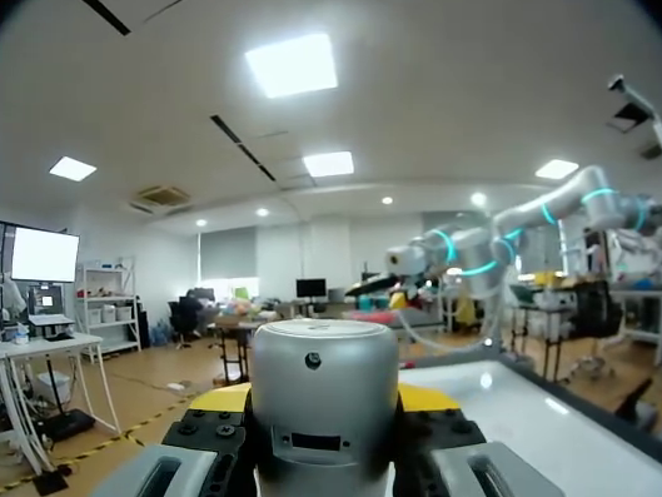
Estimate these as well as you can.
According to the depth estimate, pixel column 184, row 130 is 223 cm from the camera.
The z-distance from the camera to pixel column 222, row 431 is 6 cm.
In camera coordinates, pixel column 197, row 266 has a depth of 553 cm.
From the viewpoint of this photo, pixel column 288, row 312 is 486 cm away.
